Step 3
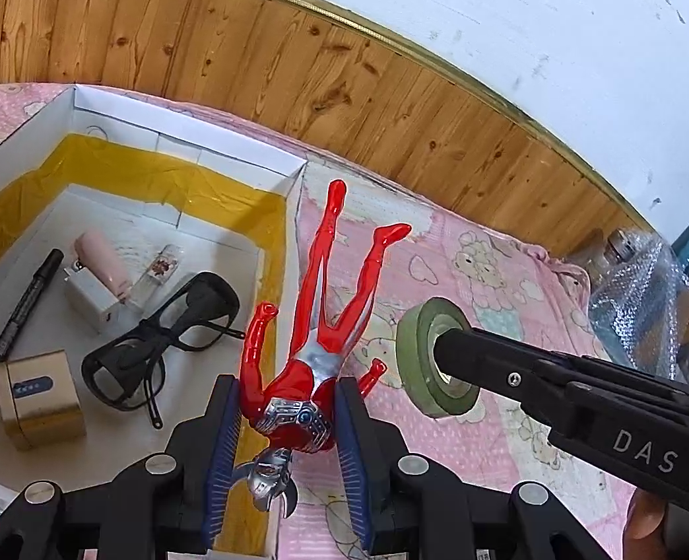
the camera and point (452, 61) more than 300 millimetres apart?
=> yes
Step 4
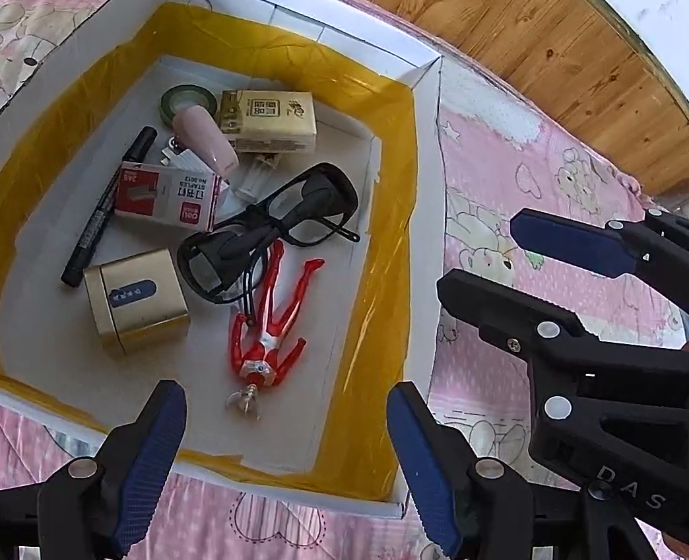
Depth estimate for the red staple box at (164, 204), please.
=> 240 millimetres
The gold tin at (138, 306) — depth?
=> 194 millimetres
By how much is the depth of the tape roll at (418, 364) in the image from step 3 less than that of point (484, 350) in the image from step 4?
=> 205 millimetres
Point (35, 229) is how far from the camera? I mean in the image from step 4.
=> 199 millimetres
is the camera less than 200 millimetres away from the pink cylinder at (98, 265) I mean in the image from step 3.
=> no
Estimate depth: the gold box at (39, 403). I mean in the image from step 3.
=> 176 millimetres
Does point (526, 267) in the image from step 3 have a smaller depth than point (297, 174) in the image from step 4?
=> no
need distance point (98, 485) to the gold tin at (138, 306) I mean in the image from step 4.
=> 148 millimetres
